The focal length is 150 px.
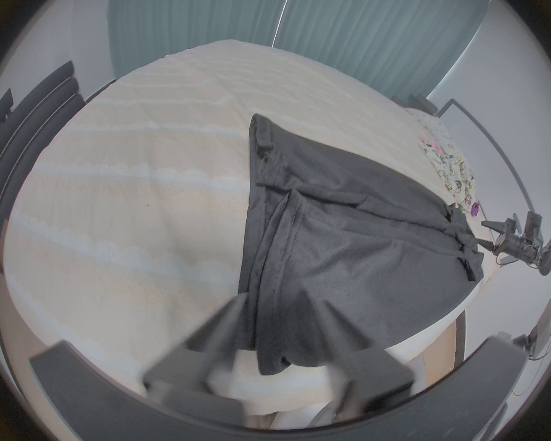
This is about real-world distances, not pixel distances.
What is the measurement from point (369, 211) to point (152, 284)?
224 mm

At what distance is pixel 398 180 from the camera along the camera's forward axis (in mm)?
227

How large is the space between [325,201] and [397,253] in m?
0.116

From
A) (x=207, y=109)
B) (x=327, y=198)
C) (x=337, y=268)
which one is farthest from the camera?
(x=207, y=109)

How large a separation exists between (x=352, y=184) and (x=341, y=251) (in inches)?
3.33

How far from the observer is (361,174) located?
195 millimetres

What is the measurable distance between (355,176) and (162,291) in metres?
0.226

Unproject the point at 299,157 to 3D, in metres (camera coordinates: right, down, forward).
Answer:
(0.024, -0.064, 0.148)

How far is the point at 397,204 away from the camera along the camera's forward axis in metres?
0.192

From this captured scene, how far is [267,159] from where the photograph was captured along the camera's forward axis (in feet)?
0.477

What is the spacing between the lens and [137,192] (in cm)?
10.5

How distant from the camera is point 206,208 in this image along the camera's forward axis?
0.117 m

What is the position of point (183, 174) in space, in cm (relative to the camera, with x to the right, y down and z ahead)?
(-8.3, -4.1, 12.5)

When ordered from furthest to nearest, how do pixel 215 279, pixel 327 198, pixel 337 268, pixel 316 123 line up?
pixel 316 123 → pixel 327 198 → pixel 337 268 → pixel 215 279

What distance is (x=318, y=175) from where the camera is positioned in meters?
0.159

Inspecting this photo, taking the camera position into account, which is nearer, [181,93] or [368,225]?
[368,225]

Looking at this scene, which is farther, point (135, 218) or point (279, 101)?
point (279, 101)

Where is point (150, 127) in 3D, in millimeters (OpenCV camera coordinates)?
(-156, -115, 141)

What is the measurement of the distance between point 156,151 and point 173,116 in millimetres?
72

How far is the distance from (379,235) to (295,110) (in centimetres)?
23.4

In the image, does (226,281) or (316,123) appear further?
(316,123)

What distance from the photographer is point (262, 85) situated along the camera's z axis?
10.03 inches

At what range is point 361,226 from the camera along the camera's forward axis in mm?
160
